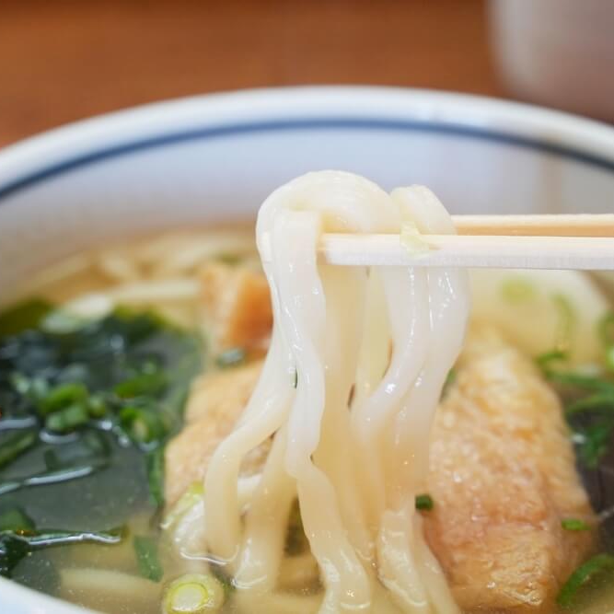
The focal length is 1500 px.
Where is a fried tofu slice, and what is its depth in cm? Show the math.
Location: (212, 426)
Endpoints: (167, 505), (256, 360)
Apparent size = √((256 - 167)² + (505 - 360)²) = 170 px
Physical size ≈ 3.5 cm
Depth = focal length · physical size / apparent size = 1500 · 3.5 / 170 = 30.9 cm
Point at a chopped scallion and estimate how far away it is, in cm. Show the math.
Location: (586, 576)
Endpoints: (556, 601), (612, 556)
Apparent size = √((612 - 556)² + (601 - 556)²) = 72 px
Physical size ≈ 1.4 cm
Depth = focal length · physical size / apparent size = 1500 · 1.4 / 72 = 29.2 cm
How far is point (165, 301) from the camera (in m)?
0.371
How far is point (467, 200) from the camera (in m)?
0.370
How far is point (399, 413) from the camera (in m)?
0.277
